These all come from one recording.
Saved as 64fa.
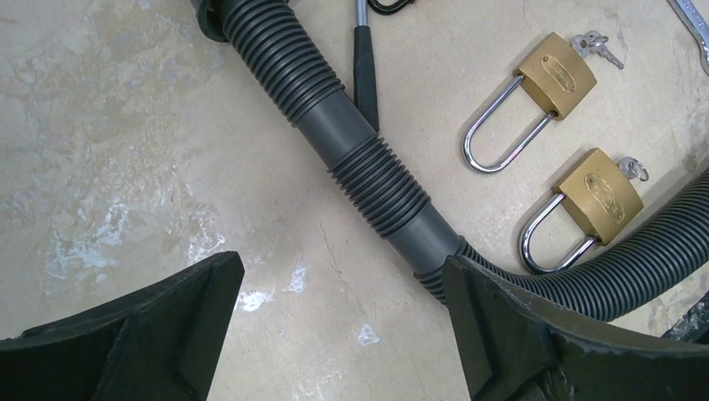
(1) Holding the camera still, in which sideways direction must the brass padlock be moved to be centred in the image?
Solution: Left.
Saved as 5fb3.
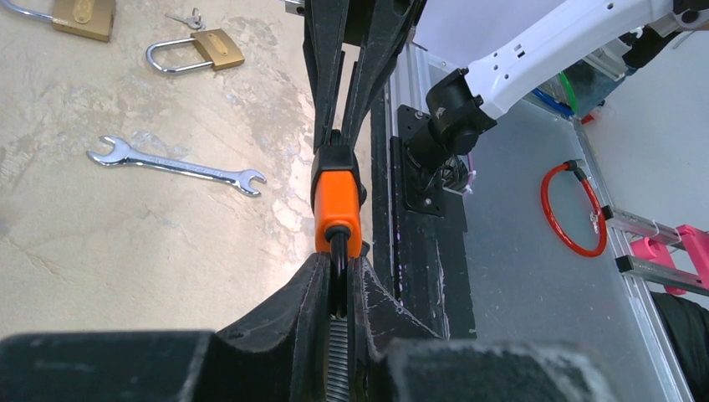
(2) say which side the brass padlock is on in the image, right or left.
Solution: Left.
